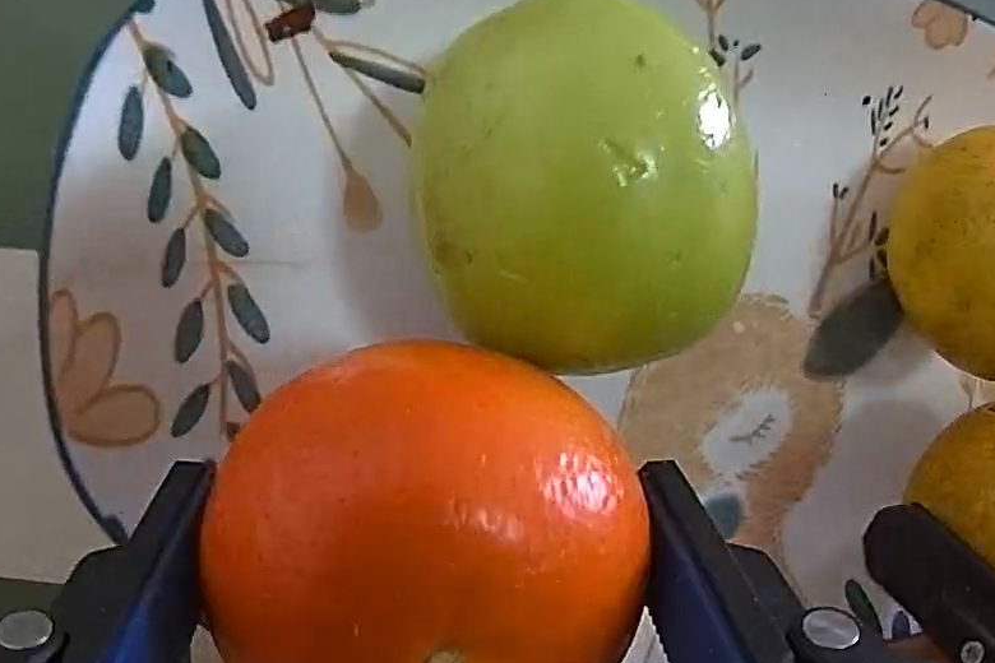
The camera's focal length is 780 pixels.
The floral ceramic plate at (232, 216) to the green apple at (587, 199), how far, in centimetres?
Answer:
6.6 cm
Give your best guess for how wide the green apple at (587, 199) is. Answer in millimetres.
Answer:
49 mm
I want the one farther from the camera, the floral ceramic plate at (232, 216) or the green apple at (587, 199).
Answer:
The floral ceramic plate
